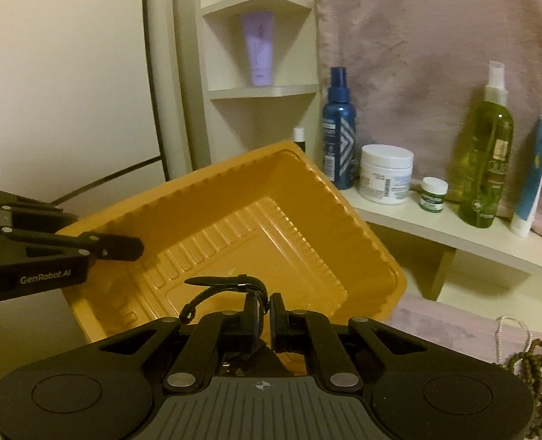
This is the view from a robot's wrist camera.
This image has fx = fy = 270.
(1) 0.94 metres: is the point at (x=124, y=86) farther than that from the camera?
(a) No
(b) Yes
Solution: a
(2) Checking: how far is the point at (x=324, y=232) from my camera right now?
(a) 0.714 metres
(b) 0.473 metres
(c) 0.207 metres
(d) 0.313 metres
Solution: d
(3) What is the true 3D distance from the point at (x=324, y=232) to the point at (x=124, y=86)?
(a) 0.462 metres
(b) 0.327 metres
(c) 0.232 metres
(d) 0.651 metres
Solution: a
